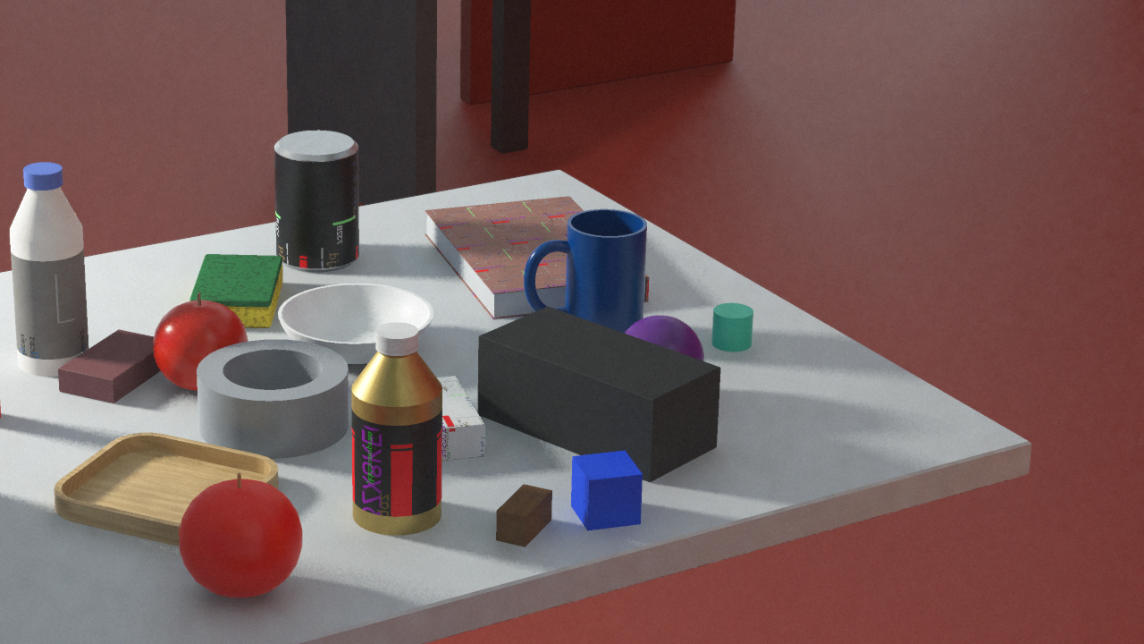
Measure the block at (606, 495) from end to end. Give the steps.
True span ≈ 5.5 cm
Endpoints: (606, 453), (606, 528)
Apparent span = 528 − 453 = 75 px
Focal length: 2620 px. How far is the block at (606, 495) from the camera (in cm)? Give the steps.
Distance = focal length × true span ÷ apparent span = 2620 × 5.5 ÷ 75 = 192.1 cm
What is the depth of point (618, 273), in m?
2.15
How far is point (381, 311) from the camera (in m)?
2.20
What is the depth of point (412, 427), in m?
1.84
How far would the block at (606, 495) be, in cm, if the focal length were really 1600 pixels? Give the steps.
Distance = focal length × true span ÷ apparent span = 1600 × 5.5 ÷ 75 = 117.3 cm
